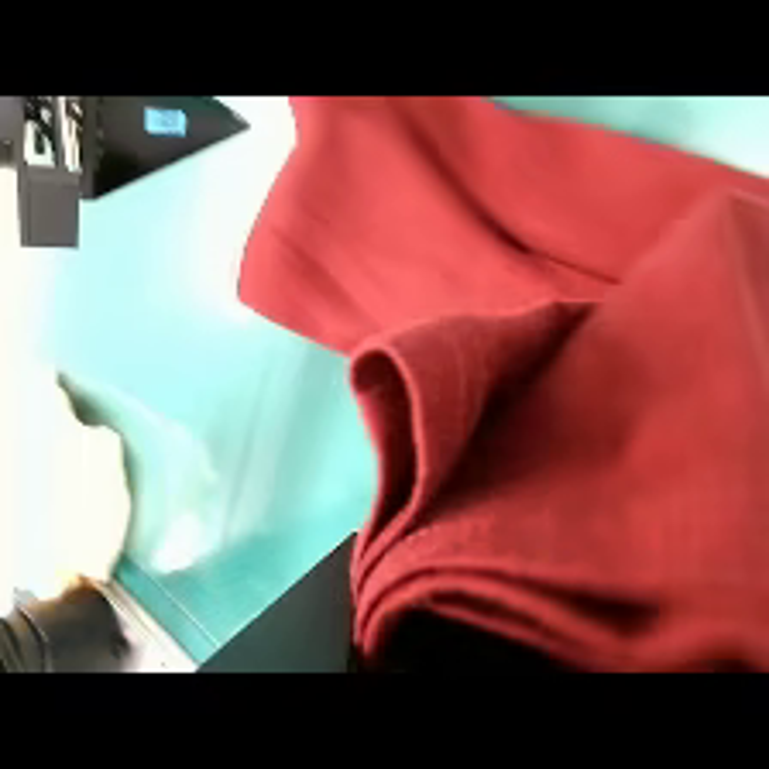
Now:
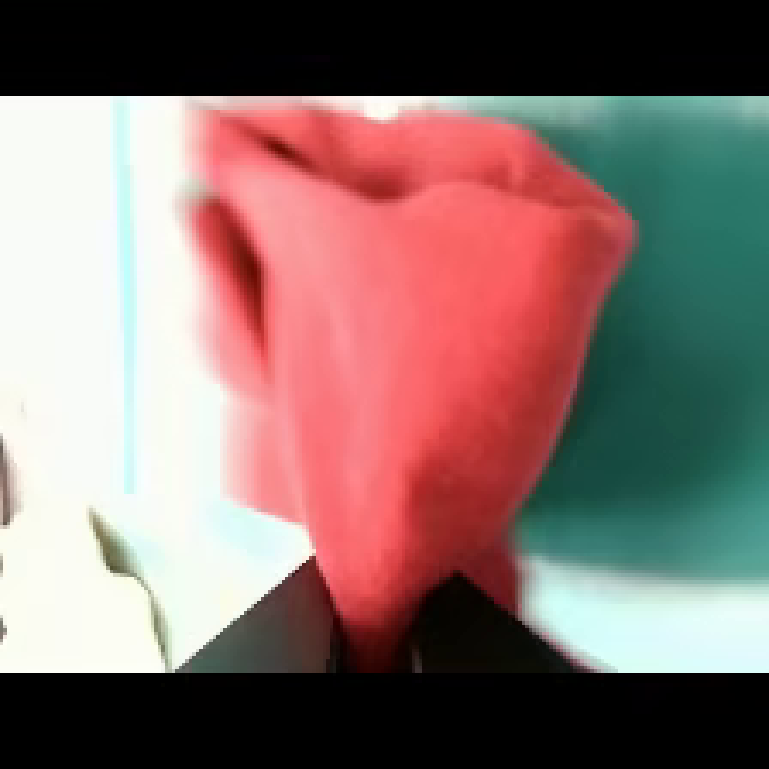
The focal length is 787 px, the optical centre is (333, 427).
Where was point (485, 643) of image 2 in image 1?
on the gripper
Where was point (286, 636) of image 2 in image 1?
on the gripper
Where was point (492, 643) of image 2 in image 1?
on the gripper
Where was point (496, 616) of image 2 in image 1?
on the gripper
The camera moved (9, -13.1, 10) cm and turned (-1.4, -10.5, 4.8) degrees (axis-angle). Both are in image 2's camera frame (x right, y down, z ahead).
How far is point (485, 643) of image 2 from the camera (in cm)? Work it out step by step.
Match in image 1: it moves with the camera, so can't triangulate
Depth by eye ≈ 13.5 cm
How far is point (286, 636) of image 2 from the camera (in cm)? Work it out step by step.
Match in image 1: it moves with the camera, so can't triangulate
Depth by eye ≈ 13.8 cm
